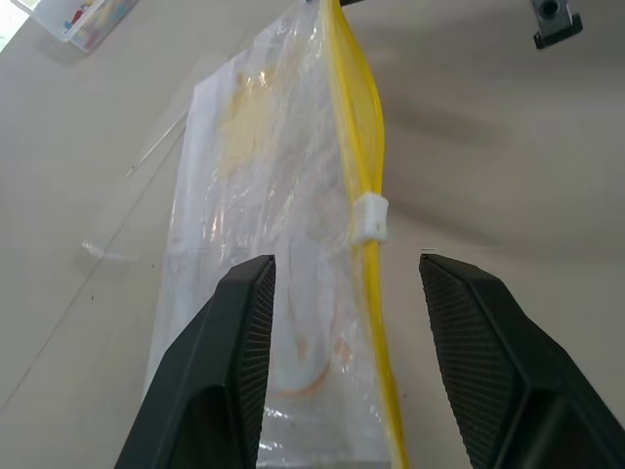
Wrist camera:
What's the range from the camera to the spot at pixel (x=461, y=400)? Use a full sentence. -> The depth of the spot at pixel (x=461, y=400) is 7.8 centimetres.
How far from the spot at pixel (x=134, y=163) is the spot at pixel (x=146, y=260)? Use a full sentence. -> The direct distance between the spot at pixel (x=146, y=260) and the spot at pixel (x=134, y=163) works out to 7.7 centimetres.
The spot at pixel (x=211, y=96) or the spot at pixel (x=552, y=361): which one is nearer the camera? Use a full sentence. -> Of the spot at pixel (x=552, y=361) and the spot at pixel (x=211, y=96), the one nearer the lens is the spot at pixel (x=552, y=361).
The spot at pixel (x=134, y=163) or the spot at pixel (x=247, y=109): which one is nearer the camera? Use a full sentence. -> Between the spot at pixel (x=134, y=163) and the spot at pixel (x=247, y=109), the one more in the foreground is the spot at pixel (x=247, y=109).
